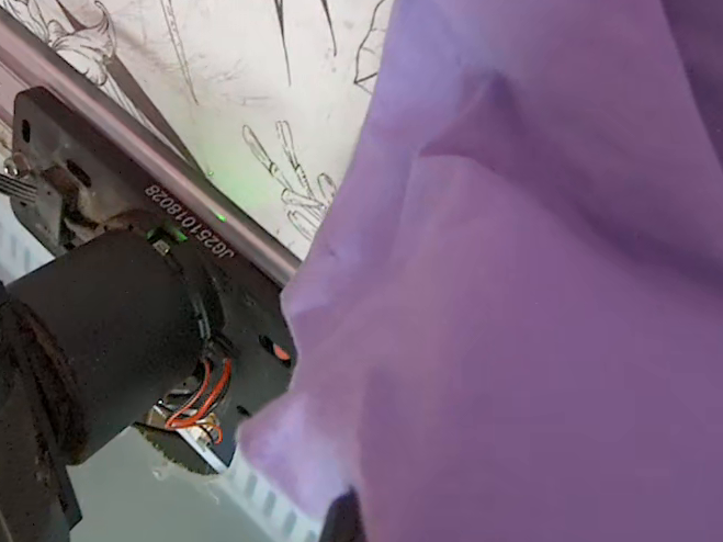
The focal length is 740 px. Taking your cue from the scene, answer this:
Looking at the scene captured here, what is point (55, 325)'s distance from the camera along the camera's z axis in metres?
0.264

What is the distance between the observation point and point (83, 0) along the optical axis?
0.276 metres

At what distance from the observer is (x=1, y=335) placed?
254 mm

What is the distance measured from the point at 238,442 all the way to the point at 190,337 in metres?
0.042

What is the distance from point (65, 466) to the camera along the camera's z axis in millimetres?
270

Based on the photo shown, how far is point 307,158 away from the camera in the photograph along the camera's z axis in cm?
24.3

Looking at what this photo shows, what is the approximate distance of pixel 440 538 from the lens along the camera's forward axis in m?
0.087

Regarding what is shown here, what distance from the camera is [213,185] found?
279mm

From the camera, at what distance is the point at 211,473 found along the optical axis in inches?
12.78

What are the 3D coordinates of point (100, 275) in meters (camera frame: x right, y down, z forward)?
(-0.095, -0.001, 0.281)

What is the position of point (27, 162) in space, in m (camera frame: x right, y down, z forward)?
(-0.138, -0.044, 0.312)

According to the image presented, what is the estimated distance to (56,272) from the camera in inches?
11.04

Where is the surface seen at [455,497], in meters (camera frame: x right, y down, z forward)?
(0.011, 0.023, 0.090)
